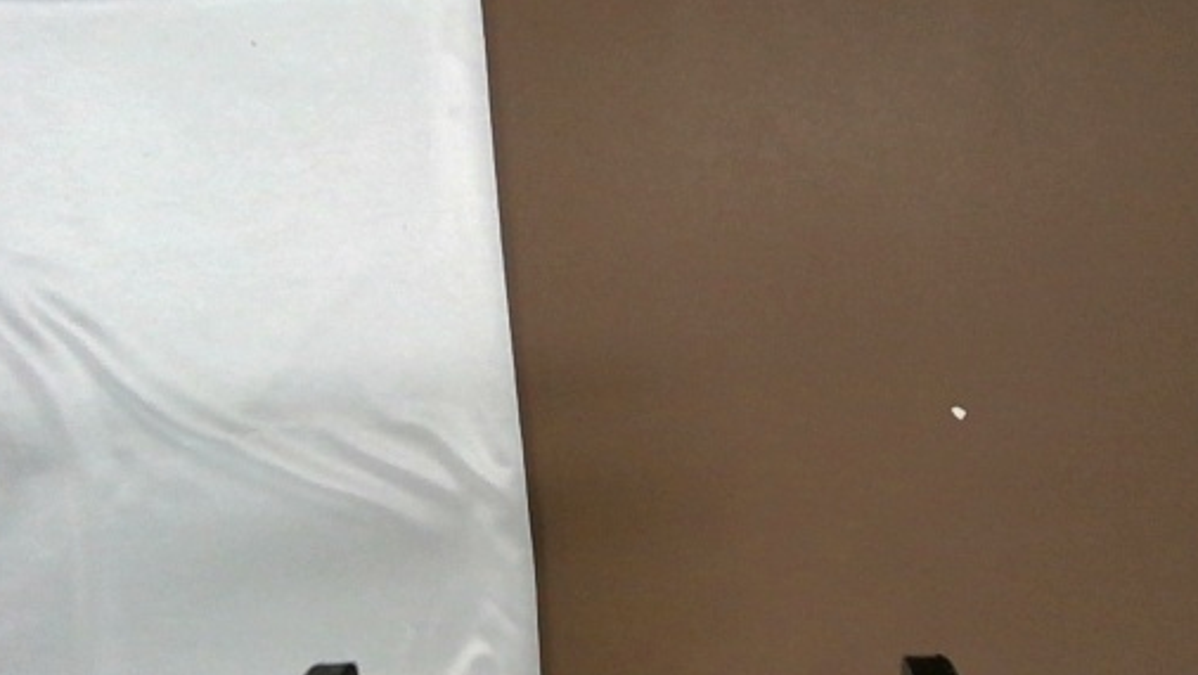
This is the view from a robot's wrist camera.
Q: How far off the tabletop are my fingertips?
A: approximately 18.2 inches
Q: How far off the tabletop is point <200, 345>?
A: approximately 0.0 inches
